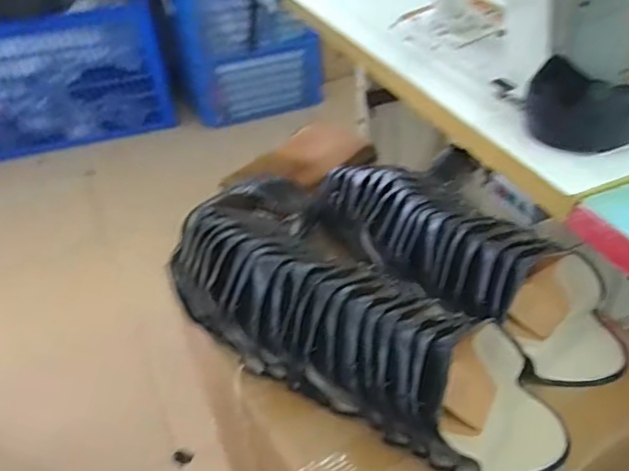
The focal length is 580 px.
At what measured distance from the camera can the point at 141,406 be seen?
4.789ft

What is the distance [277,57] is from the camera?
2.611m

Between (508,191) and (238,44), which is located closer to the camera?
(508,191)

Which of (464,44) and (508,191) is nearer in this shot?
(508,191)

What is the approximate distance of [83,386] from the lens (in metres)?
1.536

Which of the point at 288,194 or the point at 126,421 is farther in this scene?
the point at 126,421

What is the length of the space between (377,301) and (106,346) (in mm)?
1130

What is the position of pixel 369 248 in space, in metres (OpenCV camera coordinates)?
(0.084, 0.021, 0.877)

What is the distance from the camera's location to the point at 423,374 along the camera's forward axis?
610mm

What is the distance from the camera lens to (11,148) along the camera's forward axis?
2494 millimetres

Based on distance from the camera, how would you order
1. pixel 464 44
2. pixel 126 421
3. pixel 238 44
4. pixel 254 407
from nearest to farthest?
pixel 254 407 → pixel 464 44 → pixel 126 421 → pixel 238 44

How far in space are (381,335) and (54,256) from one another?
1.547 metres

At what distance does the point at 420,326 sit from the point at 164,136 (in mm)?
2108

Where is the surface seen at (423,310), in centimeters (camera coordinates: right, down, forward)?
(13.6, 9.3, 70.8)

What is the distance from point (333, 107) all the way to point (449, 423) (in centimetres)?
232.1

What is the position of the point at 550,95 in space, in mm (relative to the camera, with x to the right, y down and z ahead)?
(357, -211, 867)

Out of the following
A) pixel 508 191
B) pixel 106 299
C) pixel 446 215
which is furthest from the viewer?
pixel 106 299

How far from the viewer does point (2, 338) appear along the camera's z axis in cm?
173.5

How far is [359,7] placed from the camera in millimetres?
1797

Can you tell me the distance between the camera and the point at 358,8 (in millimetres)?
1784

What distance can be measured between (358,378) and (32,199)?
190.8cm

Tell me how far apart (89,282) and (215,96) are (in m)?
1.143

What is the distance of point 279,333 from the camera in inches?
27.95
